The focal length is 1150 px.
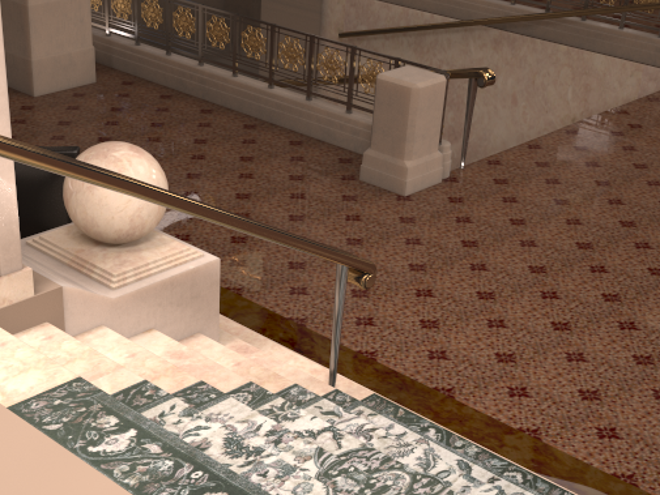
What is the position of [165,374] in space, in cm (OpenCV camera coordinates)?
(-69, 53, 482)

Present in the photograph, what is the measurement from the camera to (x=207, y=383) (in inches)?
188

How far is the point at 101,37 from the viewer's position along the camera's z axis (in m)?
11.4

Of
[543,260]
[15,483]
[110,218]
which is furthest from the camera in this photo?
[543,260]

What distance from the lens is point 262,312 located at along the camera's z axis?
6.91 m

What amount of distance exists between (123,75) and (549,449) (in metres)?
6.78

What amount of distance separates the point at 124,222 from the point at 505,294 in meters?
2.86

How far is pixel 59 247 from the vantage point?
18.2 ft

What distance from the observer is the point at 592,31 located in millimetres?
12698

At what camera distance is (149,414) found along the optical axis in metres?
4.29

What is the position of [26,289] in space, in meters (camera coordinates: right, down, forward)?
(-1.27, 0.17, 4.78)

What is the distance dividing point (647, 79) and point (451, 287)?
19.3 feet

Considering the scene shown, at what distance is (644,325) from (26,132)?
5260mm

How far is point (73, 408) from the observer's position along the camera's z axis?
404 cm

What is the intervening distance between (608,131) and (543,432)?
5031mm

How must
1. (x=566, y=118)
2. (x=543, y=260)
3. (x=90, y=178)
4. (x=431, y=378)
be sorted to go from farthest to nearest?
(x=566, y=118) > (x=543, y=260) > (x=431, y=378) > (x=90, y=178)

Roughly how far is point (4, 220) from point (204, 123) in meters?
5.49

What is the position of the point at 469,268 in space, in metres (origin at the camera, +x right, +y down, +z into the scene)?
(0.90, 0.15, 7.65)

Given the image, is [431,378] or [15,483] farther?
[431,378]

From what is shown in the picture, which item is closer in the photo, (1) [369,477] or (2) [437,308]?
(1) [369,477]

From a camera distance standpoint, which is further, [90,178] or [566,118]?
[566,118]

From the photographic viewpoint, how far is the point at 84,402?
408 centimetres

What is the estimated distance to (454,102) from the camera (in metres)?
14.1
